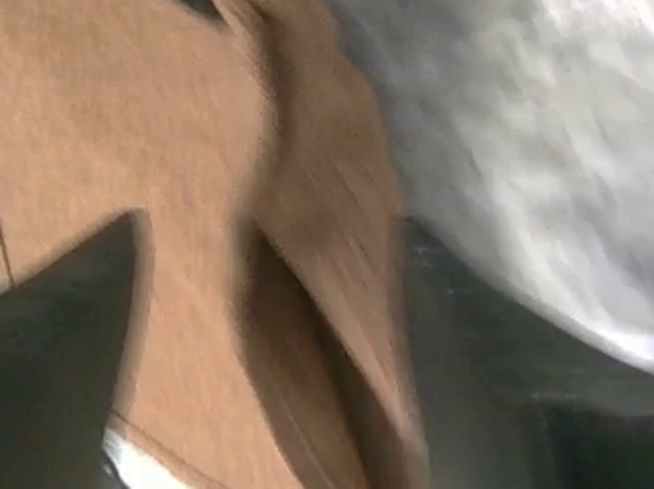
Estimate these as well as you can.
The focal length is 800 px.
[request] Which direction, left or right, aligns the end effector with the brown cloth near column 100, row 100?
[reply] Left!
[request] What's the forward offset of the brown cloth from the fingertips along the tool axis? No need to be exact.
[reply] Something like 94 millimetres.
